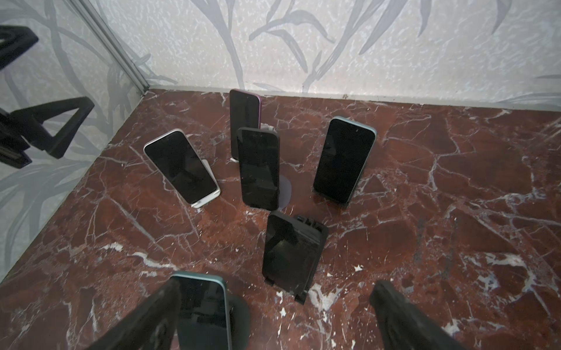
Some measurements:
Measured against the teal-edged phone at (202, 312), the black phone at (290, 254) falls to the right in the image.
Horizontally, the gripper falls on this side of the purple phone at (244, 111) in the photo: right
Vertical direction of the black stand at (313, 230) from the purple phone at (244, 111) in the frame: down
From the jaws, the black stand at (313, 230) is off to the right as seen in the photo.
